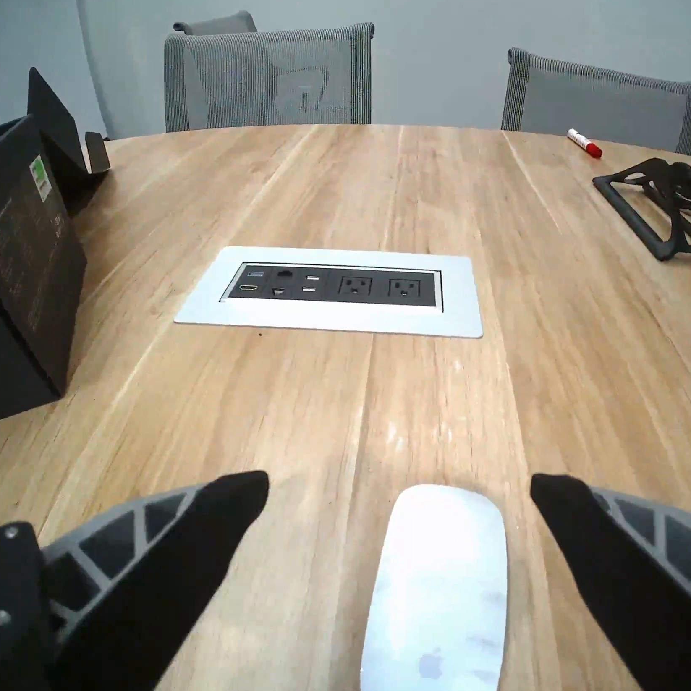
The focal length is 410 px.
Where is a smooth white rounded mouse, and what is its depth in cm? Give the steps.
Position in the image: (437, 612)
Edge pixels: (371, 600), (506, 622)
Apparent size = √((506 - 371)² + (622 - 600)²) = 137 px
Real size ≈ 5.7 cm
Depth = focal length · real size / apparent size = 410 · 5.7 / 137 = 17.1 cm
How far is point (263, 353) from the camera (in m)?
0.294
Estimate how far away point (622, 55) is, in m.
1.859
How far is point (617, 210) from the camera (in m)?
0.501
